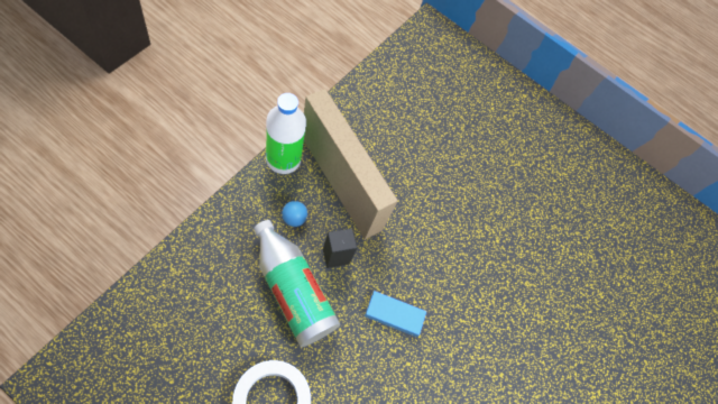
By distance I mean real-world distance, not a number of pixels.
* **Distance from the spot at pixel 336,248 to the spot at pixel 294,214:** 10.4 cm
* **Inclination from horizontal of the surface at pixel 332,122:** 1°
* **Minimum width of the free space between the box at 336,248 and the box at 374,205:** 3.5 cm
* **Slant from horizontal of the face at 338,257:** 90°
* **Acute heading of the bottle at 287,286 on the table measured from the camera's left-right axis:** 60°
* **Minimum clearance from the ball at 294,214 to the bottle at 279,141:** 6.6 cm
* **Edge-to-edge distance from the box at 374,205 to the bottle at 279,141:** 1.9 cm
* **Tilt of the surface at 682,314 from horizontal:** 0°
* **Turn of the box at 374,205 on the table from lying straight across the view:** 59°
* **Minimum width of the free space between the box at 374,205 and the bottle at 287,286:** 11.6 cm
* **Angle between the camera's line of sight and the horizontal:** 64°
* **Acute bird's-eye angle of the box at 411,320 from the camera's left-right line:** 20°
